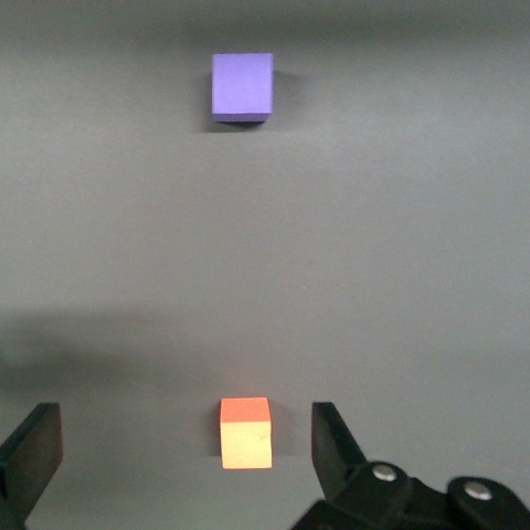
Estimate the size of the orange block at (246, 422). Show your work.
Real span ≈ 8.4 cm
Edges: (246, 398), (246, 468)
Span in pixels = 468 − 398 = 70 px
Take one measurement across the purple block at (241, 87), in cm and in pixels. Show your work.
Real span ≈ 6.2 cm
Edges: (212, 87), (272, 87)
Span in pixels = 272 − 212 = 60 px
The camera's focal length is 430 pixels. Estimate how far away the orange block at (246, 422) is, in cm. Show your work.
Distance from the camera = focal length × real span ÷ span in pixels = 430 × 8.4 ÷ 70 = 51.6 cm
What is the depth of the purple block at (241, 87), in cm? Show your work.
Distance from the camera = focal length × real span ÷ span in pixels = 430 × 6.2 ÷ 60 = 44.4 cm
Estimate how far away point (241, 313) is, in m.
0.552
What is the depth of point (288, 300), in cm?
54.5
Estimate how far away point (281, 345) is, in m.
0.556
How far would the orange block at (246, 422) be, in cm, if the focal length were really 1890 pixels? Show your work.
Distance from the camera = focal length × real span ÷ span in pixels = 1890 × 8.4 ÷ 70 = 226.8 cm
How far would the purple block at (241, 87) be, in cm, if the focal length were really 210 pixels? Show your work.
Distance from the camera = focal length × real span ÷ span in pixels = 210 × 6.2 ÷ 60 = 21.7 cm
